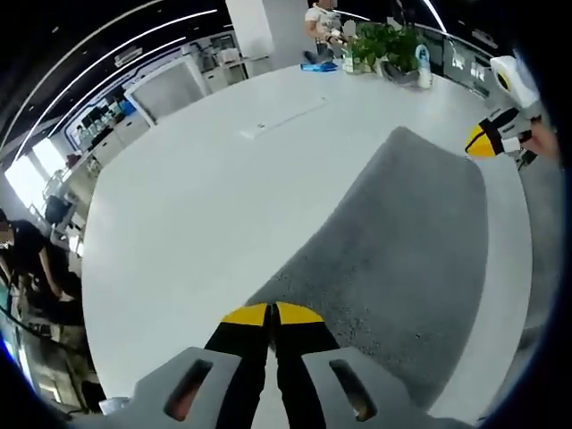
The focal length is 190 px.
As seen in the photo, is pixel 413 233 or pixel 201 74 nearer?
pixel 413 233

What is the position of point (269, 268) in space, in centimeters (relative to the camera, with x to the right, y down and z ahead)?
(-0.9, 4.8, 17.3)

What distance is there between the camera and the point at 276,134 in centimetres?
32.3

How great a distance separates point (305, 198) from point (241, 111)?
0.373 metres

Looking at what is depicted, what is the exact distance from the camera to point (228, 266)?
0.182 m

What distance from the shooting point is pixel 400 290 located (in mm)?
121

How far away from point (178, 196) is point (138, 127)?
2203mm

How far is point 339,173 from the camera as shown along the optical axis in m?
0.233

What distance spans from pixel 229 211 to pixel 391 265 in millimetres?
188

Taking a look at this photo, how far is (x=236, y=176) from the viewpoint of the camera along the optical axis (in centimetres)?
26.7

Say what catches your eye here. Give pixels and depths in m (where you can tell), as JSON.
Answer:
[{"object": "white round table", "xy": [197, 214], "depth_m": 0.235}, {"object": "bottle", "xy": [423, 67]}, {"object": "grey towel", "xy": [402, 241], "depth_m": 0.147}]

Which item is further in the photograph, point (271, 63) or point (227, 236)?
point (271, 63)

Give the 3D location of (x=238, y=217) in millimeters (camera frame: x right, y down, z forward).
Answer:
(-48, 0, 218)

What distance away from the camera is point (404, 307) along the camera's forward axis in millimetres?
113

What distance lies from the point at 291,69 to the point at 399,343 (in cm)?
113.1

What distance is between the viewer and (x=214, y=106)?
0.544m

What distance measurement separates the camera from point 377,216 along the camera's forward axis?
0.166m
